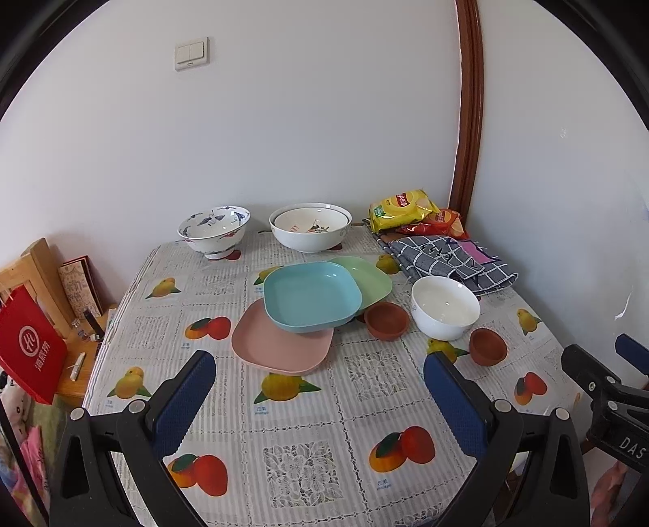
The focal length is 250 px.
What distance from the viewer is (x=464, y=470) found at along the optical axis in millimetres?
199

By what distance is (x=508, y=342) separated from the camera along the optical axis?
0.352 m

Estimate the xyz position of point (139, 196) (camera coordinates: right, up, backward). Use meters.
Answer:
(-0.514, 0.246, -0.540)

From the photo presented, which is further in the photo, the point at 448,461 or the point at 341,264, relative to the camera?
the point at 341,264

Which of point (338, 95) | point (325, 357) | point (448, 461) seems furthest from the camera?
point (338, 95)

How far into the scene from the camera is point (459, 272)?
467 millimetres

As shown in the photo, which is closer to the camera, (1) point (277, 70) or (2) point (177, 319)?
(2) point (177, 319)

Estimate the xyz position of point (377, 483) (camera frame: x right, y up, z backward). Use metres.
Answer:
(0.062, -0.221, -0.204)

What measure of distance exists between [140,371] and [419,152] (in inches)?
34.24

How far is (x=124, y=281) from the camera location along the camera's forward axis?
66.4cm

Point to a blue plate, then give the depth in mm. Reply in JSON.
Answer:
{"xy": [310, 294], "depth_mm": 406}

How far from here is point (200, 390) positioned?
3.52 inches

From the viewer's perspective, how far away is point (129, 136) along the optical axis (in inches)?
17.15

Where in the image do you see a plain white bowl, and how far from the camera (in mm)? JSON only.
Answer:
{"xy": [444, 306], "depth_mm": 397}

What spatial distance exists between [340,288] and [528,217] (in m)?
0.579

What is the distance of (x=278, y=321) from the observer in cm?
35.1

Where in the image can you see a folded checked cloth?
[446, 259]

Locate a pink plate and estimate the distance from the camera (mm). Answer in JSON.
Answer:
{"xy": [280, 344], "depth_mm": 358}

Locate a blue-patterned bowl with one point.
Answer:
(215,231)

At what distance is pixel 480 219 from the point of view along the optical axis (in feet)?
2.241

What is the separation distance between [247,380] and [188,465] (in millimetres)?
147

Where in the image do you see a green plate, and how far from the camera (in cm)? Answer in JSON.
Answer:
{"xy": [367, 277], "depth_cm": 48.6}

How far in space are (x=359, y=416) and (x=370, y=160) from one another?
640 millimetres
